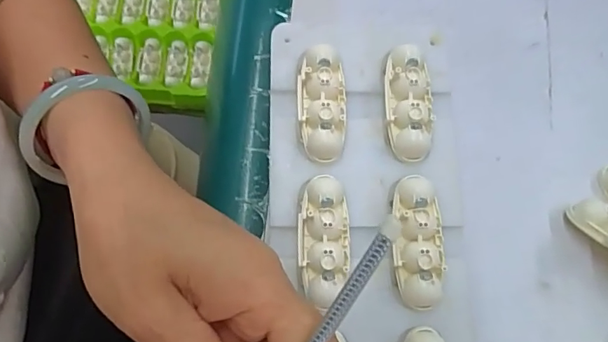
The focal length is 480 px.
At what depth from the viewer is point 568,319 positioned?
255 mm

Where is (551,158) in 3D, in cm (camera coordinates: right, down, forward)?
(14.2, -0.7, 27.6)

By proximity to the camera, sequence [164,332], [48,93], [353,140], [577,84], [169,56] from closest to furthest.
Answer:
[164,332]
[48,93]
[353,140]
[577,84]
[169,56]

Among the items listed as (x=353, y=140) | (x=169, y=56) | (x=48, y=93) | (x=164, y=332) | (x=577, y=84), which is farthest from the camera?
(x=169, y=56)

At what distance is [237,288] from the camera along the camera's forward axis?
0.523 feet

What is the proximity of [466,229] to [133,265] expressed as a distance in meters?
0.165

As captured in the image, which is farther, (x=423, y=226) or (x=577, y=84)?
(x=577, y=84)

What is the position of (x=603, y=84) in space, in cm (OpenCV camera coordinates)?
(18.0, -5.2, 28.8)

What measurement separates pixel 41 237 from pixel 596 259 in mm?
313

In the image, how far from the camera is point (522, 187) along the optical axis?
270 millimetres

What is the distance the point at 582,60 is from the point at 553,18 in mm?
32

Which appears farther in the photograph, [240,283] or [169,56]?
[169,56]

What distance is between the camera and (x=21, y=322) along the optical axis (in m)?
0.261

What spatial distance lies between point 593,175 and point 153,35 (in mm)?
483

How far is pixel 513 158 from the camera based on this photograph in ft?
0.896

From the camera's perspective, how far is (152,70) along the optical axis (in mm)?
569

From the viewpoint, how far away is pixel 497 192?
10.44 inches

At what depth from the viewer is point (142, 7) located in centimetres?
59.7

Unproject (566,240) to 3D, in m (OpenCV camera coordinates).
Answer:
(0.146, 0.039, 0.265)

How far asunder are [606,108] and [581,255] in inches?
3.55

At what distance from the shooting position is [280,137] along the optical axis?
251 mm

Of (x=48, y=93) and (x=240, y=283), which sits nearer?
(x=240, y=283)

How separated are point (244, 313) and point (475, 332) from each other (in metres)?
0.132
